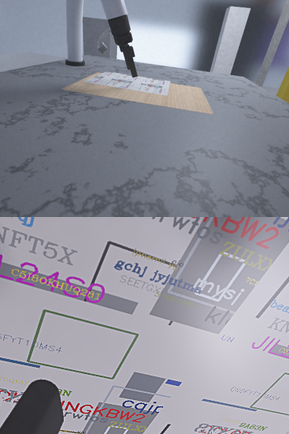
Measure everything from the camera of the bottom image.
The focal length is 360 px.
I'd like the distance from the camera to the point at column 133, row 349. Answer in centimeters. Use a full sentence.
From the lens, the point at column 133, row 349 is about 16.0 centimeters away.
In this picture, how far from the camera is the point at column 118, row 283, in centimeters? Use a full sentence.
In camera coordinates, the point at column 118, row 283 has a depth of 13.5 centimeters.
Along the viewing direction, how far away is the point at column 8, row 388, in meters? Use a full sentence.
The camera sees the point at column 8, row 388 at a depth of 0.174 meters.
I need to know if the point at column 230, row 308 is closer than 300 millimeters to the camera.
yes
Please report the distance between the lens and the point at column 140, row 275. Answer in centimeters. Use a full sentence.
The range from the camera to the point at column 140, row 275 is 13.3 centimeters.
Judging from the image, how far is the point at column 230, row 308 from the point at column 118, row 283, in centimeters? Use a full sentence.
The point at column 230, row 308 and the point at column 118, row 283 sit about 4.7 centimeters from each other.
